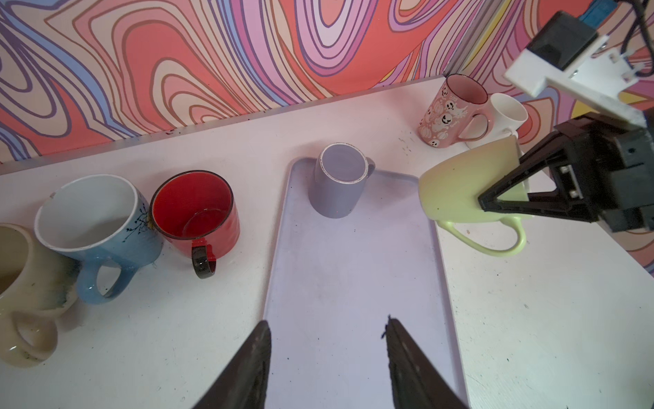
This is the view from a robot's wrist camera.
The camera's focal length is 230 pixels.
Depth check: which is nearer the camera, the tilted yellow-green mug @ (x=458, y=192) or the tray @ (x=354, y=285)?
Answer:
tilted yellow-green mug
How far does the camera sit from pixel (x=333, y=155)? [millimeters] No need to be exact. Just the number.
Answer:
349
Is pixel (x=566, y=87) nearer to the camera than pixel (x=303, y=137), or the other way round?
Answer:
pixel (x=566, y=87)
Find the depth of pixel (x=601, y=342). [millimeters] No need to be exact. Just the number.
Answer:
373
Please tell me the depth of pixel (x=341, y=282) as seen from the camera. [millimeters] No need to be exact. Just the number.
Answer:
345
